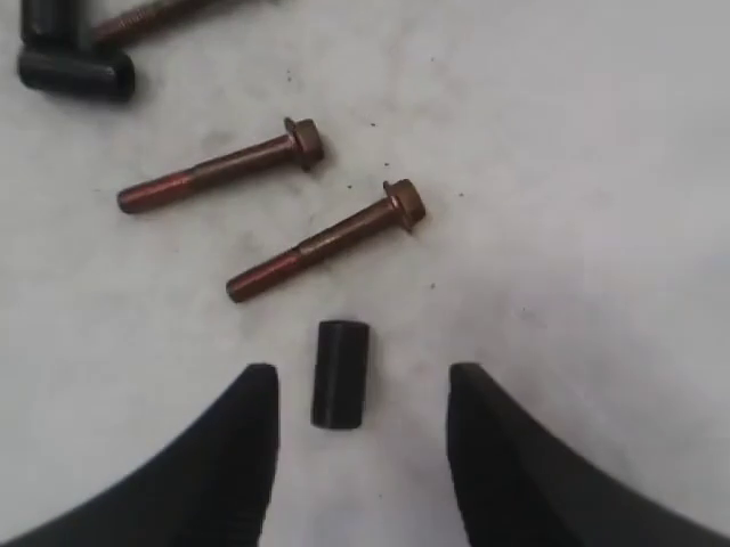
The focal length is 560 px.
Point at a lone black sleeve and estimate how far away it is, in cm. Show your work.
Pixel: (340, 374)
Edge pixels: (336, 428), (345, 320)
Size in pixels = √((345 − 336)² + (428 − 320)²) = 108 px
Actual size ≈ 3.6 cm
Distance = focal length × actual size / size in pixels = 560 × 3.6 / 108 = 18.7 cm
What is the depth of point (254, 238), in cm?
20.6
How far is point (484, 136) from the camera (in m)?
0.21
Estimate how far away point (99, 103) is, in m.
0.21
